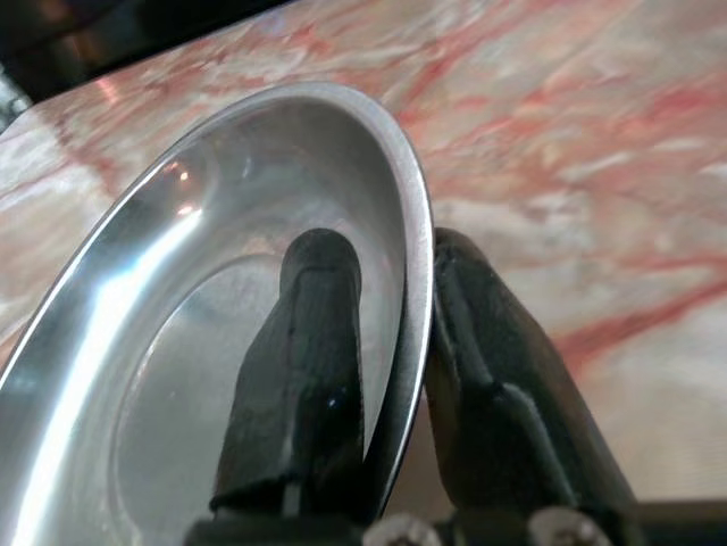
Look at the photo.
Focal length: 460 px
Question: How far does the steel plate at column 170, row 284 lie from the point of view of this shot? Measure in mm.
Answer: Around 190 mm.

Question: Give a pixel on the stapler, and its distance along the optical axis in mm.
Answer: I can't see the stapler here.

